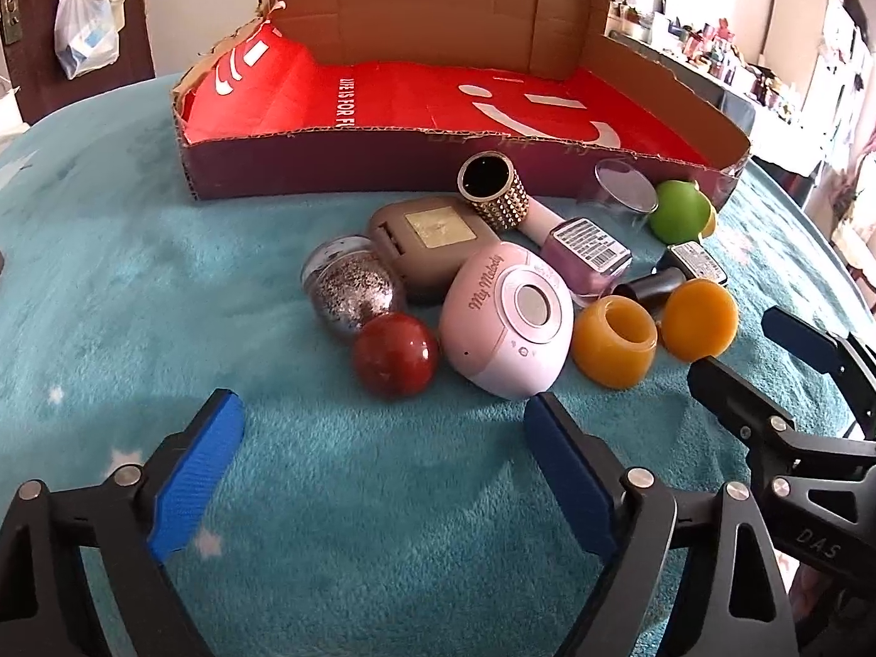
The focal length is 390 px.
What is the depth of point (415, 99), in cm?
28.7
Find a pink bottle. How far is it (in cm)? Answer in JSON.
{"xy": [587, 257], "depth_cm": 14.4}
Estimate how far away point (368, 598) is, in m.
0.077
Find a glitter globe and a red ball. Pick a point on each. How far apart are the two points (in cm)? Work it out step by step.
Glitter globe: at (352, 291), depth ≈ 12.3 cm
Red ball: at (396, 354), depth ≈ 10.9 cm
Difference across the image ≈ 2.2 cm
Depth difference = 12.3 - 10.9 = 1.4 cm
Straight-line distance = sqrt(difference across the image^2 + depth difference^2) = sqrt(2.2^2 + 1.4^2) = 2.6 cm
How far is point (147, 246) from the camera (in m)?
0.166
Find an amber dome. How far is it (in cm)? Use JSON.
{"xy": [700, 320], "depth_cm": 11.9}
